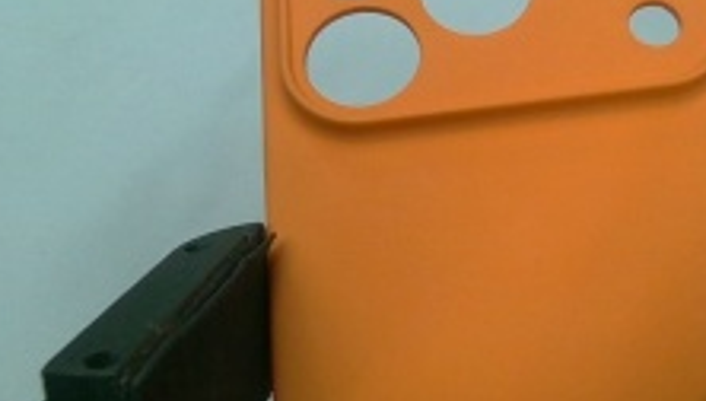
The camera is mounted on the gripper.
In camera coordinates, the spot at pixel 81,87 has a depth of 243 millimetres.
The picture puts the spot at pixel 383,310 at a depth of 81 millimetres.
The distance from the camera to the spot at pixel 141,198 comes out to 216 millimetres.
